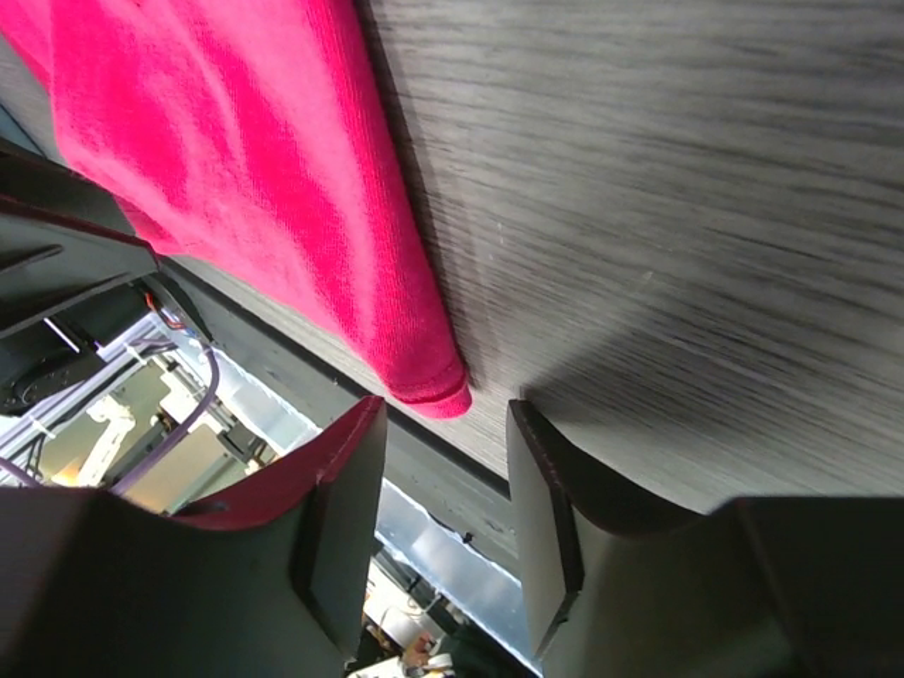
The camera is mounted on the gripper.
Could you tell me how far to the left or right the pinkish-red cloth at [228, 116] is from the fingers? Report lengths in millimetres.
47 millimetres to the left.
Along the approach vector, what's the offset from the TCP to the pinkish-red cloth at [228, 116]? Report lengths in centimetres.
3.3 centimetres.
